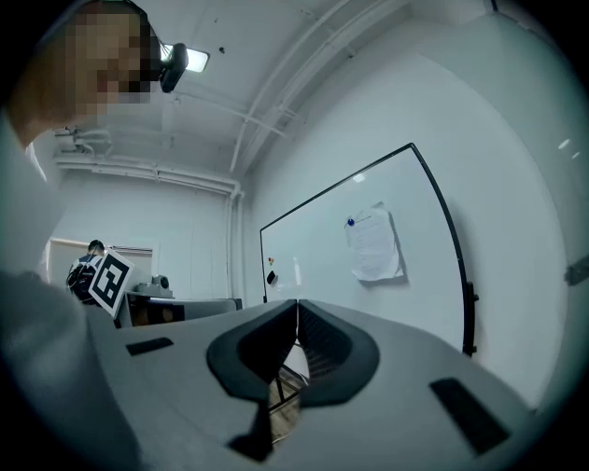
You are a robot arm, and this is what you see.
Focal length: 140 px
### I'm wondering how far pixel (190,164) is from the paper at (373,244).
roughly 288.5 cm

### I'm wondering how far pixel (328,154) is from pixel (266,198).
roughly 121.0 cm

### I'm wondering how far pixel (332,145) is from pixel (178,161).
roughly 248.9 cm

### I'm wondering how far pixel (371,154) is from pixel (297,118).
roughly 129.3 cm

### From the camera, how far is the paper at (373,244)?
roughly 52.2 cm

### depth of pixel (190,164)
roughly 198.6 cm

